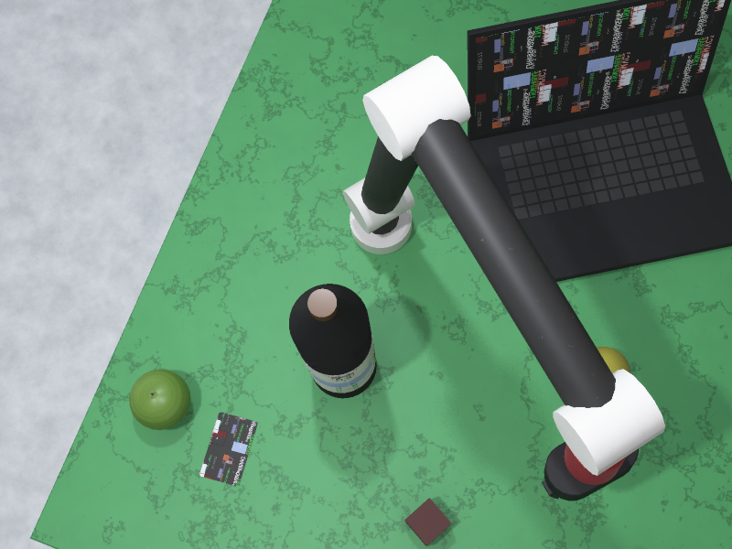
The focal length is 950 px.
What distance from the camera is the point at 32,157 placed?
2049mm

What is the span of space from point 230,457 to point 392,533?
232 millimetres

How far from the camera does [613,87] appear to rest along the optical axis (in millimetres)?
1294

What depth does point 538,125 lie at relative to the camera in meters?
1.335

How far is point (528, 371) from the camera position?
124.9cm

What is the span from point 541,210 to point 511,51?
226 millimetres

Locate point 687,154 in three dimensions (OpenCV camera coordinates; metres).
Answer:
(0.445, -0.166, 1.315)

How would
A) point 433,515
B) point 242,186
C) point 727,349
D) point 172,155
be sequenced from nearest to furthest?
point 433,515, point 727,349, point 242,186, point 172,155

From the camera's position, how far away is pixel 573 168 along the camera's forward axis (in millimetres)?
1318

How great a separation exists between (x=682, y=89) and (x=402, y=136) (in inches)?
27.00

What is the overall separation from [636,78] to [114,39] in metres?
1.278

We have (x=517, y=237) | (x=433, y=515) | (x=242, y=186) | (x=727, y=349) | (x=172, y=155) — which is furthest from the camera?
(x=172, y=155)

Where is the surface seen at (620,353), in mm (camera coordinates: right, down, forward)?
(322, 100, 1201)

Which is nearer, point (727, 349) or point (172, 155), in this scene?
point (727, 349)

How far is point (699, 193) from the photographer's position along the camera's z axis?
1.298 m

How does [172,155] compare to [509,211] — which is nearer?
[509,211]

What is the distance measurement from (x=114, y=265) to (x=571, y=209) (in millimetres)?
1044

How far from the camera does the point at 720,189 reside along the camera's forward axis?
1298 mm

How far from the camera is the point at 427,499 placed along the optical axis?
1.167m

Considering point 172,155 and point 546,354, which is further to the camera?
point 172,155

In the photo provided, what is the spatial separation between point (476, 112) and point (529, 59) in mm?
107

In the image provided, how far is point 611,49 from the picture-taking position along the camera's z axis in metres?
1.230

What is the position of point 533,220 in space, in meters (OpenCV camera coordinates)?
(0.229, -0.074, 1.298)
